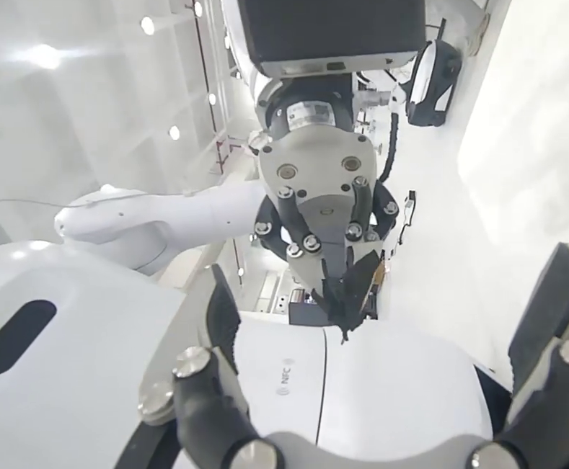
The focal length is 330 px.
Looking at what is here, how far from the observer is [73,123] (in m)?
5.076

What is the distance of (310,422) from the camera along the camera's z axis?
12.65 inches

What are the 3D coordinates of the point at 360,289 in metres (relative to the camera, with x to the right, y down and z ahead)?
(0.044, 0.031, 0.175)

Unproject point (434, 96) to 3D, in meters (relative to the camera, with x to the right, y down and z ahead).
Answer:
(1.281, -1.196, 2.533)

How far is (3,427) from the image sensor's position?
0.308 m

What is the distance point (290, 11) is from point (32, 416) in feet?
1.157

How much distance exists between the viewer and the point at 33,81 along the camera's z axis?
465.6 centimetres

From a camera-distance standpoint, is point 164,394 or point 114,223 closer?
point 164,394

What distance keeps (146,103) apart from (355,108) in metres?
6.291

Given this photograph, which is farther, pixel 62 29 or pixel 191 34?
pixel 191 34

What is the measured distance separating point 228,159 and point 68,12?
307.3 cm

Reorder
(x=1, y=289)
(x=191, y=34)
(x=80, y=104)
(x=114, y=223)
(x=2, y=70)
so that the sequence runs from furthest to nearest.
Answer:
(x=191, y=34), (x=80, y=104), (x=2, y=70), (x=114, y=223), (x=1, y=289)

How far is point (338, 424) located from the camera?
31.4 centimetres

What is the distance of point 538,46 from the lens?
13.11 inches

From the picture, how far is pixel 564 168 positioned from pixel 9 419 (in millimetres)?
521

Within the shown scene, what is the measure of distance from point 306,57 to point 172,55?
6836mm

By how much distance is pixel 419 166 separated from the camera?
3511 millimetres

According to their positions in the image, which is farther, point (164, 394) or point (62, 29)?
point (62, 29)

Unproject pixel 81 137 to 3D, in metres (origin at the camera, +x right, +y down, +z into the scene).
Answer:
(-2.457, -1.238, 5.164)

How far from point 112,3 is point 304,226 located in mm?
6234

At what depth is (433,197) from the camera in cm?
283.5

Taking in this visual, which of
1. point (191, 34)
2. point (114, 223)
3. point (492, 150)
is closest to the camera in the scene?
point (492, 150)

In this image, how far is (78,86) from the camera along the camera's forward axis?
16.539 ft
